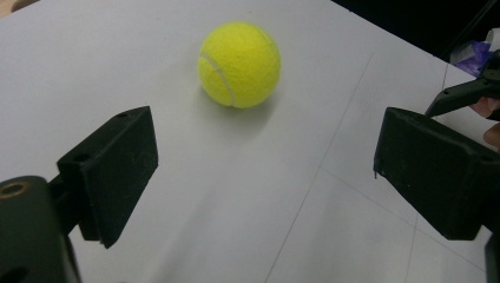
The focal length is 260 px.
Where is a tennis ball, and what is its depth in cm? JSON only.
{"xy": [238, 60], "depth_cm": 17.8}
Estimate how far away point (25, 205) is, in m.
0.054
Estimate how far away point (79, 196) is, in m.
0.063
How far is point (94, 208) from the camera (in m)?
0.064
